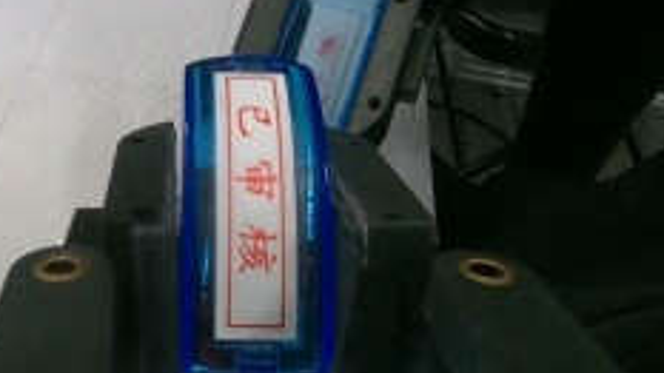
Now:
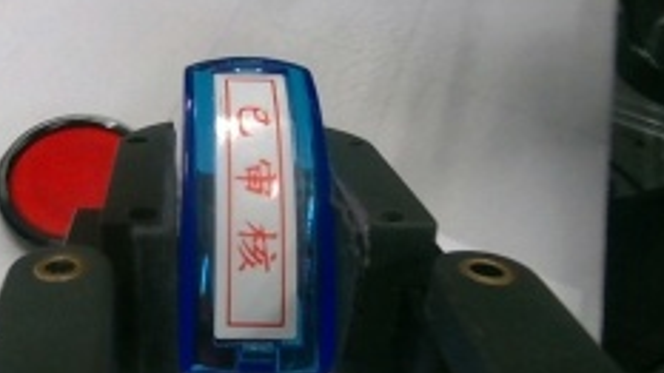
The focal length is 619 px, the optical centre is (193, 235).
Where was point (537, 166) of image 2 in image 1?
hidden
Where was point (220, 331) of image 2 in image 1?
moved
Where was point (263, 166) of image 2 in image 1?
moved
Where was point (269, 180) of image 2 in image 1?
moved
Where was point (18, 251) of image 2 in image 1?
out of view
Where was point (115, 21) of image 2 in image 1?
out of view
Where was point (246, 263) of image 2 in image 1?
moved
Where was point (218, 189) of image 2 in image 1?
moved
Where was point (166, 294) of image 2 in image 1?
on the gripper
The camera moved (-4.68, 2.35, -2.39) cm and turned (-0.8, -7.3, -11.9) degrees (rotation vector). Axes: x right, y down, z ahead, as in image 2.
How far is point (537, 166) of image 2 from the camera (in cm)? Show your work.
In image 1: hidden, so can't triangulate
Estimated depth ≈ 28.7 cm
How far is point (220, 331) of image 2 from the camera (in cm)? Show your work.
In image 1: it moved, so can't triangulate
Estimated depth ≈ 9.3 cm
